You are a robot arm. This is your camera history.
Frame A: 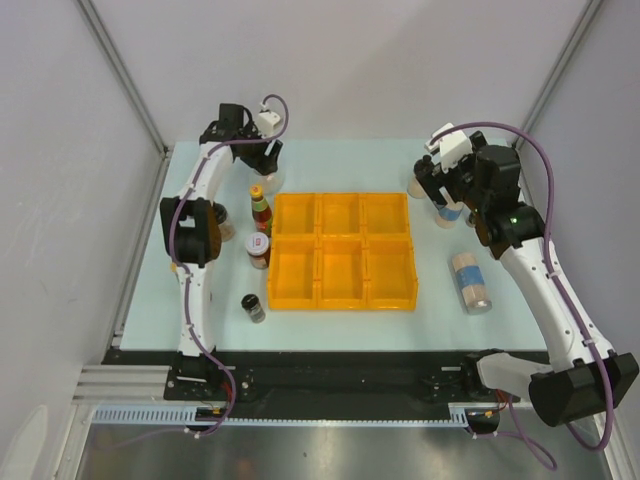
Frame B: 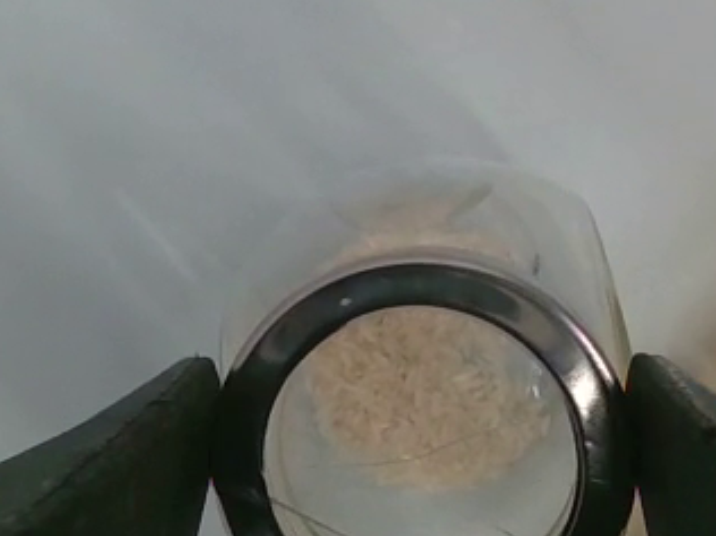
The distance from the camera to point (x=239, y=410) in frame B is 141 millimetres.
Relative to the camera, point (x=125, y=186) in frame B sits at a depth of 253 millimetres.
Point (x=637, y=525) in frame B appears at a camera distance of 235 millimetres.
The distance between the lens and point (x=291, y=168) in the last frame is 245 millimetres.
